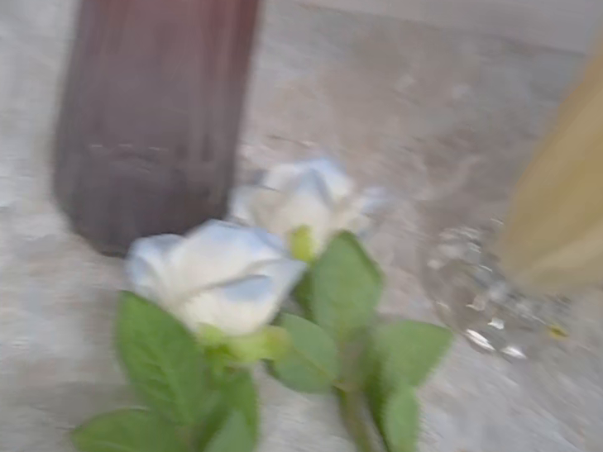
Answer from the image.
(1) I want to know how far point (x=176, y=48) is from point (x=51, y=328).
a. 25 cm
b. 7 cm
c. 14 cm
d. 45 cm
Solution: c
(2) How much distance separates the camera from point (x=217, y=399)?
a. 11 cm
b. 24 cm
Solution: b
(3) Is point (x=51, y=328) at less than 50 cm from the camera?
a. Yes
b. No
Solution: a
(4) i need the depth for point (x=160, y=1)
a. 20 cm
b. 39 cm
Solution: a
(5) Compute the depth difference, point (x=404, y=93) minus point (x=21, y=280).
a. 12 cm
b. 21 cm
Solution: b
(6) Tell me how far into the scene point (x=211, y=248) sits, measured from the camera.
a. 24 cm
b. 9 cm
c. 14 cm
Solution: a
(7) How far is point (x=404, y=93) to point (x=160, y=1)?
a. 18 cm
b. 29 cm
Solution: b
